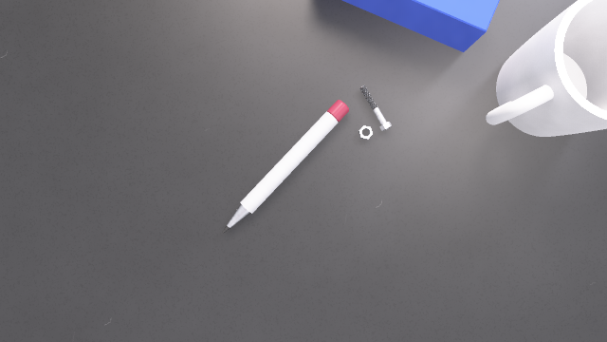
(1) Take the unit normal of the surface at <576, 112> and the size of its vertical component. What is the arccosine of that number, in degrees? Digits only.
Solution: 89
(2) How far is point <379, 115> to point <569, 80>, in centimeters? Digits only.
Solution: 12.6
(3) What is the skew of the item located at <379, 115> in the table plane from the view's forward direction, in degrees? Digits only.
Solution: 27
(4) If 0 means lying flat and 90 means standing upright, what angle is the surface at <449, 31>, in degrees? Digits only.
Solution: 90
